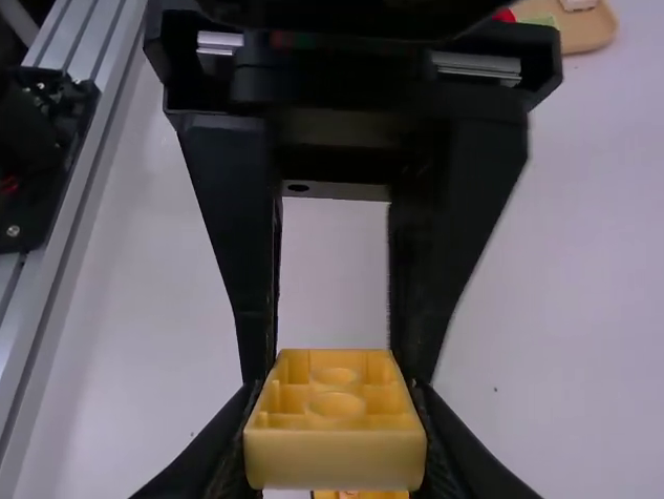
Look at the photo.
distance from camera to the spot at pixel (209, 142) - 9 cm.
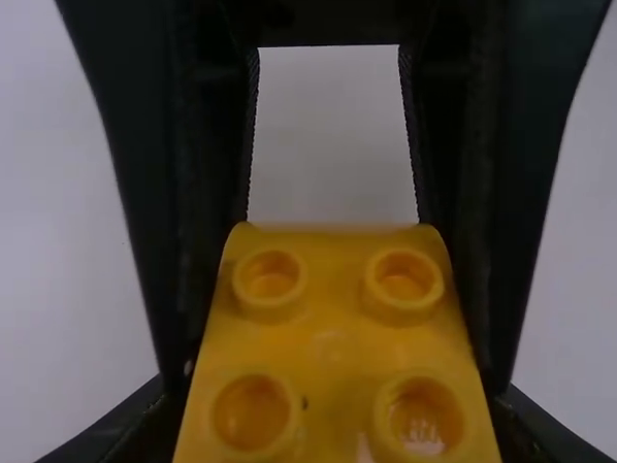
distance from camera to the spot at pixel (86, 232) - 13 cm.
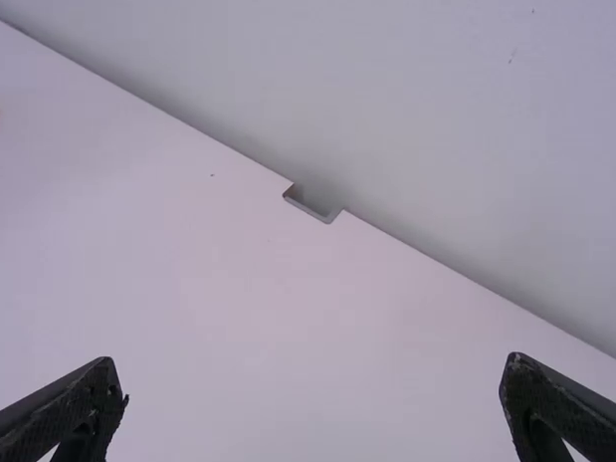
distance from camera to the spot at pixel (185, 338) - 31 cm.
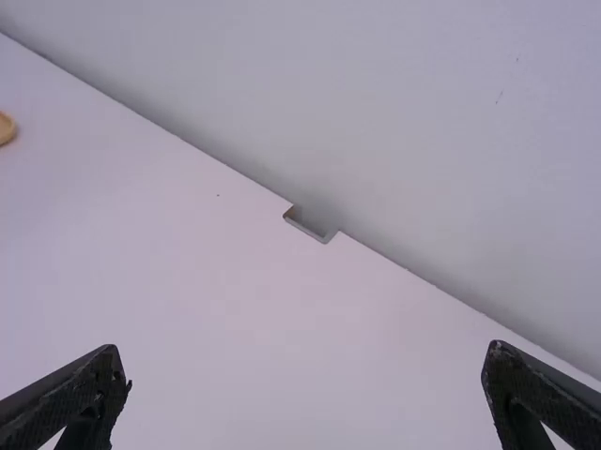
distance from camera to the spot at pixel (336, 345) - 34 cm.
